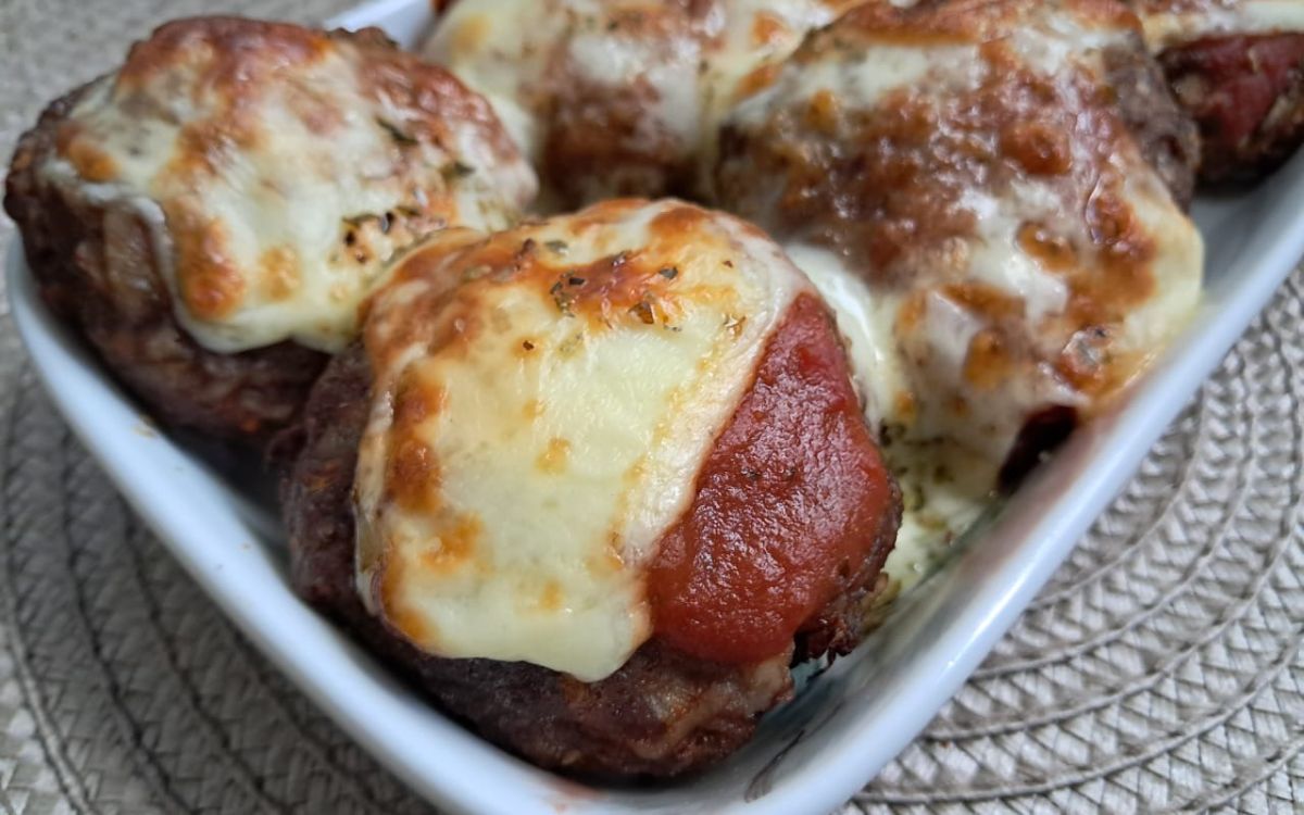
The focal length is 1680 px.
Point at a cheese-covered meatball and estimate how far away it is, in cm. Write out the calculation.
Location: (598, 483)
Opposite edges: (300, 436), (894, 529)
Size in the image = √((894 - 300)² + (529 - 436)²) = 601 px
True size ≈ 7.0 cm
Distance from the camera = focal length · true size / size in the image = 1680 · 7.0 / 601 = 19.6 cm
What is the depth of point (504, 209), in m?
0.247
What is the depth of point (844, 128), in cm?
23.5
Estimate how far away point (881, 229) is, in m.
0.230
